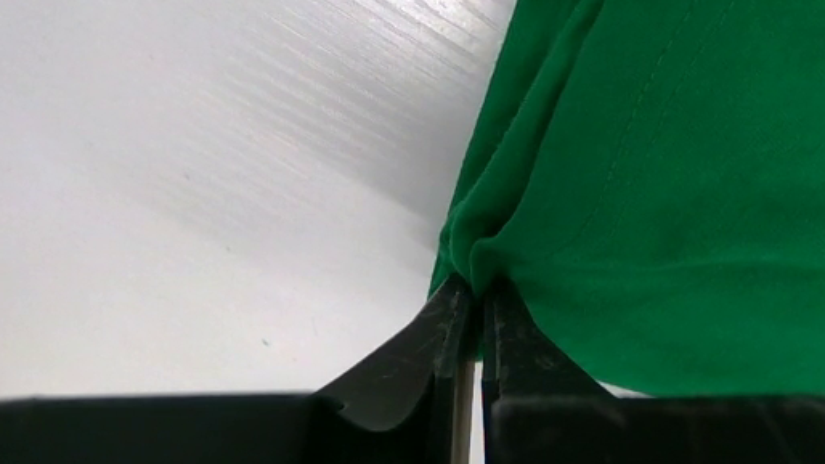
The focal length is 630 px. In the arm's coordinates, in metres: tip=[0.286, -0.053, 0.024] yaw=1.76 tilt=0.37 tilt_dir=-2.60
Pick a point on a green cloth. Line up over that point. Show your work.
Green cloth: pixel (737, 180)
Spot straight below the gripper: (483, 289)
Error right in the picture ≈ 0.054 m
Error up in the picture ≈ 0.028 m
Picture right, in the arm's axes = (cos(yaw), sin(yaw)) = (cos(1.76), sin(1.76)) = (-0.188, 0.982)
Picture up, in the arm's axes = (-sin(yaw), cos(yaw)) = (-0.982, -0.188)
Move = error right × picture right + error up × picture up = 0.054 × (-0.188, 0.982) + 0.028 × (-0.982, -0.188) = (-0.038, 0.048) m
New position = tip + move = (0.286, -0.053) + (-0.038, 0.048) = (0.248, -0.005) m
Distance to move = √((-0.038)² + 0.048²) = 0.061 m
Lined up before the move (within 0.02 m)? 0.061 ≥ 0.02, so no
